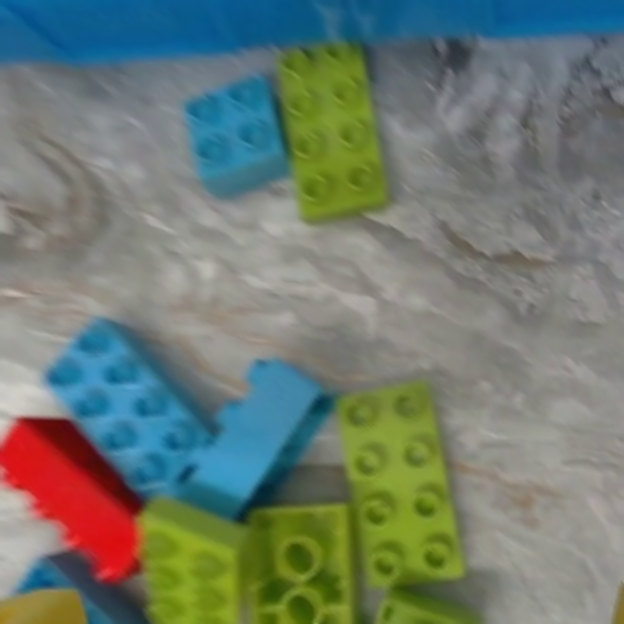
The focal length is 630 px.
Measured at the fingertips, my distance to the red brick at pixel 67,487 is 145 millimeters.
